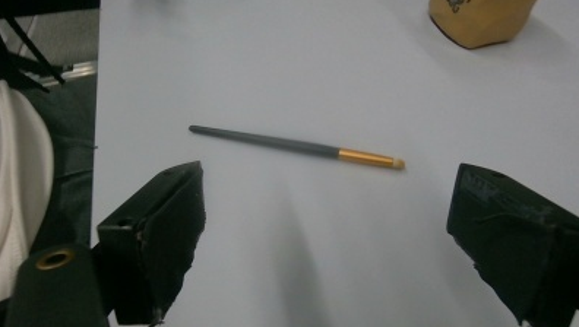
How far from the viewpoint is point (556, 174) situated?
0.201 metres

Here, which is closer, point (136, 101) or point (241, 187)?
point (241, 187)

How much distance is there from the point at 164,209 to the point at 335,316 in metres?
0.124

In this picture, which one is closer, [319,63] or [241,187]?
[241,187]

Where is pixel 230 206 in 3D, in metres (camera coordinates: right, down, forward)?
(-0.037, 0.027, 0.198)

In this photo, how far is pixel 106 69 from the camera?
0.923 feet

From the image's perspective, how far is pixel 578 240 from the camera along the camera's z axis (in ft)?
0.179

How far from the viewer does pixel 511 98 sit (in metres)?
0.242

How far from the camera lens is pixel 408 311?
15.9 cm

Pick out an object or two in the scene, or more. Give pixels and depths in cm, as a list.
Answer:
- pot (484,15): 25.1 cm

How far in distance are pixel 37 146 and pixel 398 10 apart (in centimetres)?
34.4

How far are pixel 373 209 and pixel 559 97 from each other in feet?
0.599

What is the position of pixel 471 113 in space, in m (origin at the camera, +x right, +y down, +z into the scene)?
(0.136, -0.038, 0.234)

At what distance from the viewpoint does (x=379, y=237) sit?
0.182m

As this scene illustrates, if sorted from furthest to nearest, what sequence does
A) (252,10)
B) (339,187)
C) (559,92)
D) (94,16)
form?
(94,16) → (252,10) → (559,92) → (339,187)

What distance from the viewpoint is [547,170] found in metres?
0.203

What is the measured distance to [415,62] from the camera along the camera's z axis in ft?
0.889

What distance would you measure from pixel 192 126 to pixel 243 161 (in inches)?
1.97
